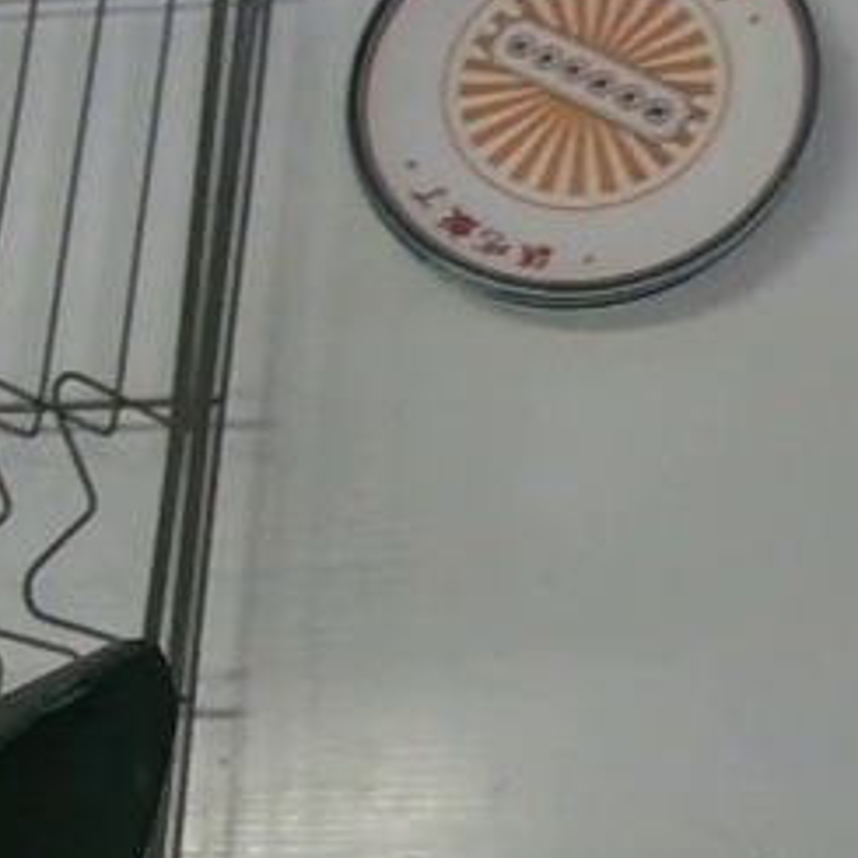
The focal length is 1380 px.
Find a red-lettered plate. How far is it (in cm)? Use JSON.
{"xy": [590, 71], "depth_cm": 54.3}
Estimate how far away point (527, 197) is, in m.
0.524
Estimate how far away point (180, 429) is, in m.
0.456
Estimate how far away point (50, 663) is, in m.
0.493
